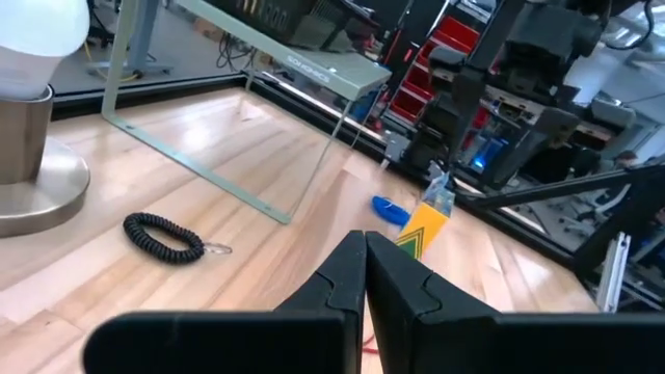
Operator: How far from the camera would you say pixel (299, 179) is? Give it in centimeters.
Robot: Its depth is about 43.4 cm.
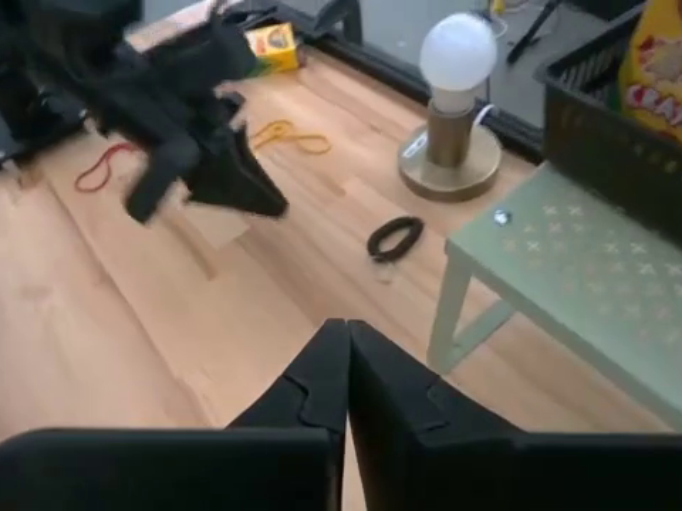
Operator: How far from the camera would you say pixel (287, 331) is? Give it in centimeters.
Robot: Its depth is about 37.6 cm.
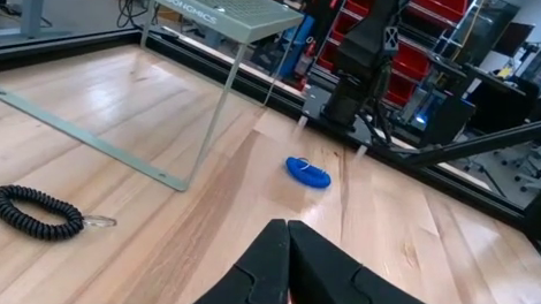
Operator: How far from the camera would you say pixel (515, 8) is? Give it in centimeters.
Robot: Its depth is about 388.5 cm.
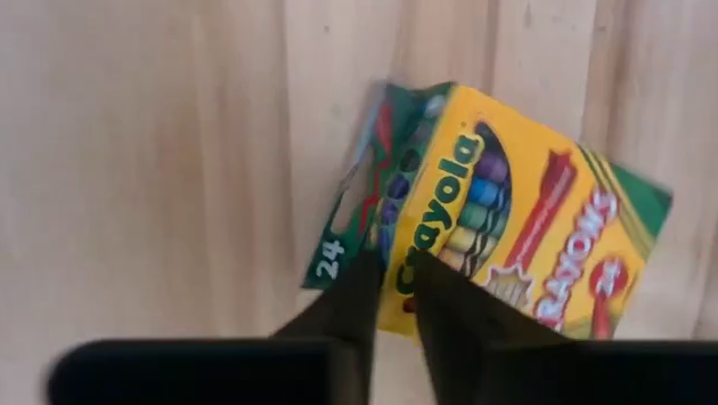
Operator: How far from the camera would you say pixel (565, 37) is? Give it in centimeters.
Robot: Its depth is about 12.5 cm.
